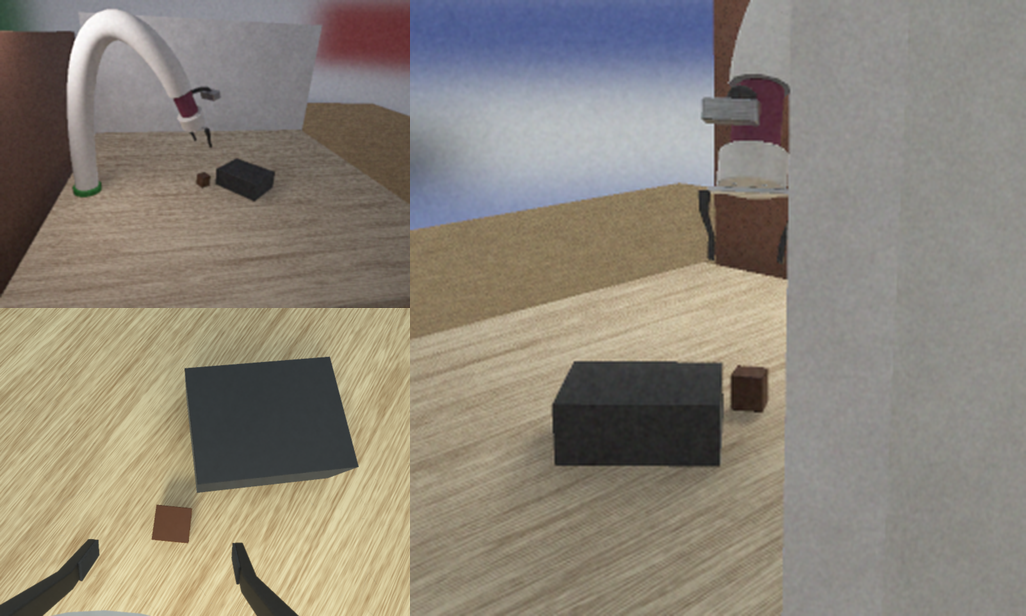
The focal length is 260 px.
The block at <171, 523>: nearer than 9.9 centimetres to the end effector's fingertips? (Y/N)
N.
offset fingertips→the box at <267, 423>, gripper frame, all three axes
Right 8.6 centimetres, up 5.4 centimetres, forward 14.3 centimetres.
